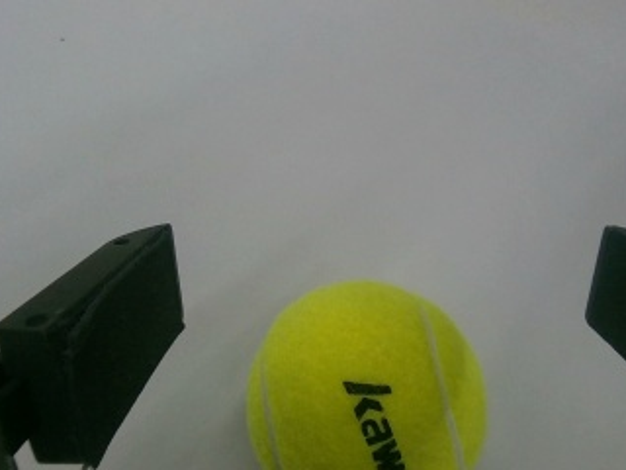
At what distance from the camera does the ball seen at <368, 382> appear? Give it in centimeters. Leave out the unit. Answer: 9.2
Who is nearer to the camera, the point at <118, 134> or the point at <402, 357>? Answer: point at <402, 357>
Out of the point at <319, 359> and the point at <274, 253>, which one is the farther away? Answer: point at <274, 253>
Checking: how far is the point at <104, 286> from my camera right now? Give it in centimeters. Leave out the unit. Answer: 7.1
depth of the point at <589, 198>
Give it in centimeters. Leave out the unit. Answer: 21.1
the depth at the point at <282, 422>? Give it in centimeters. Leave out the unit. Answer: 9.6
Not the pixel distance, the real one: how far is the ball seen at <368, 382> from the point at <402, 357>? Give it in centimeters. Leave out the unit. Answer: 1.0
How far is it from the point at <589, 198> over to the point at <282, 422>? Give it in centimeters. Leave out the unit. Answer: 19.9
